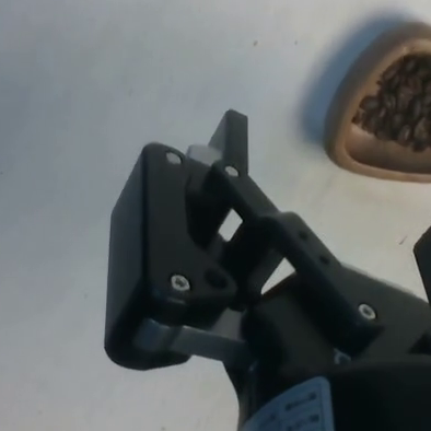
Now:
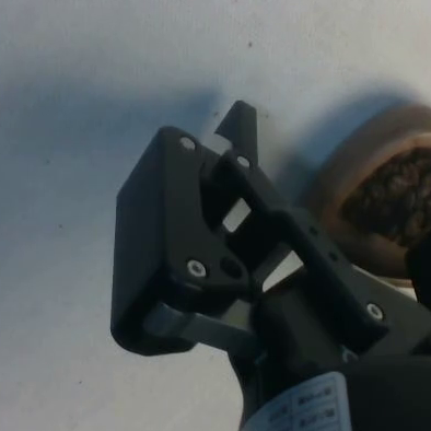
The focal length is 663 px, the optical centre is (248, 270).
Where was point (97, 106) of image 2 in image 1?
[164, 43]
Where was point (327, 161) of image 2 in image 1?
[346, 78]
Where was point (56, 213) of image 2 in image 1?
[136, 136]
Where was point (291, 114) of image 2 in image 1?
[314, 40]
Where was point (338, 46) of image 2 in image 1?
out of view
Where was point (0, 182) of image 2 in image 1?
[94, 110]
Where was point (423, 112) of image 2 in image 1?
[420, 29]
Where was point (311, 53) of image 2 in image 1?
out of view
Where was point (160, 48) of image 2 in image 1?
out of view
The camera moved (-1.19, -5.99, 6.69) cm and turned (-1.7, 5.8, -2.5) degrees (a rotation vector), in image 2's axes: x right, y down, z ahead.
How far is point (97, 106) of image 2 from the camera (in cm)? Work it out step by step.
In image 1: (164, 43)
Lens distortion: small
With the camera's turn undone = (164, 43) rotated by (1.7, -5.8, 2.5) degrees = (104, 12)
Shift in y = 12 - 106 = -94 px
Pixels from centre = 12 - 270 = -258 px
Depth = (focal length * move down - pixels from centre * move ahead) / shift = (663 * (-5.99) - (-258) * 6.69) / (-94) = (-3971.37 - (-1726.02)) / (-94) = -2245.35 / (-94) = 23.9 cm
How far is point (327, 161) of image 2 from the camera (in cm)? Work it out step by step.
In image 1: (346, 78)
Lens distortion: small
With the camera's turn undone = (346, 78) rotated by (1.7, -5.8, 2.5) degrees = (287, 62)
Shift in y = 62 - 161 = -99 px
Pixels from centre = 62 - 270 = -208 px
Depth = (focal length * move down - pixels from centre * move ahead) / shift = (663 * (-5.99) - (-208) * 6.69) / (-99) = (-3971.37 - (-1391.52)) / (-99) = -2579.85 / (-99) = 26.1 cm
